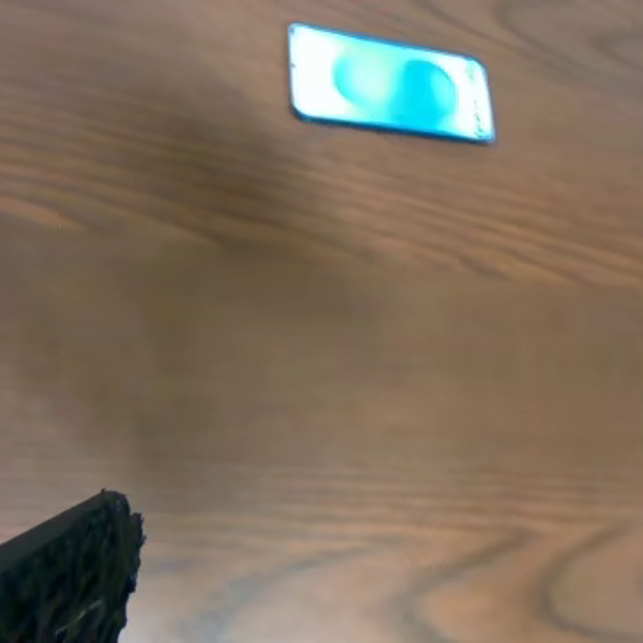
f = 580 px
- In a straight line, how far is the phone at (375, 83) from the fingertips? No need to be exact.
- approximately 15 in
